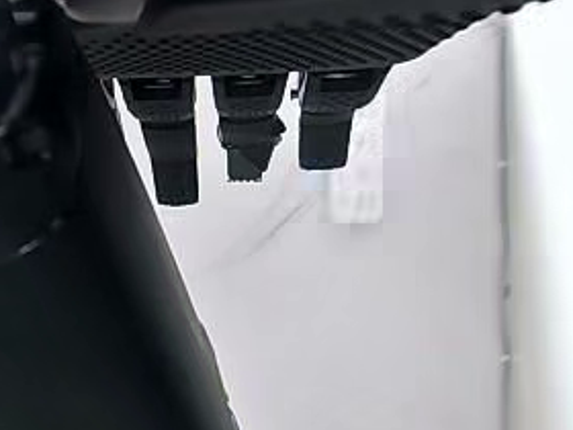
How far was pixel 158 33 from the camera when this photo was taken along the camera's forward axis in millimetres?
62

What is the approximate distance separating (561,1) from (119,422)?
1.590 ft

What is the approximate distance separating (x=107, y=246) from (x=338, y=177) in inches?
27.73

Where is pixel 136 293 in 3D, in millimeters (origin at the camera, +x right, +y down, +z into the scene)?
(-15, 8, 61)

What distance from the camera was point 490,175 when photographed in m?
0.741

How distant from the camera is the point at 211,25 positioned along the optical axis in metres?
0.062

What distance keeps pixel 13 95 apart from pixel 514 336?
72.1 cm

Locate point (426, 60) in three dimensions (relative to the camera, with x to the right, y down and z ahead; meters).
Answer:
(0.148, -0.171, 0.743)

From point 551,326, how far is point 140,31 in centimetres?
51.7

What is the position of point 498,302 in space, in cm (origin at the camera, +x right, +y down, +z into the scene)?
(22.9, 9.9, 75.3)

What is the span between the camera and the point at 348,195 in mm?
757

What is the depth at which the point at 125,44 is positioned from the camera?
0.217ft

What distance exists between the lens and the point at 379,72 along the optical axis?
11.4 centimetres

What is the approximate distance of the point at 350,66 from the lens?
9.5 centimetres

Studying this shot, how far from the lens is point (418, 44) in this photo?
0.287ft

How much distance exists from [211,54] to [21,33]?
0.029 meters

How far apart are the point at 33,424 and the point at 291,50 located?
5.3 cm

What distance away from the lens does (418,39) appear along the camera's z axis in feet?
0.276
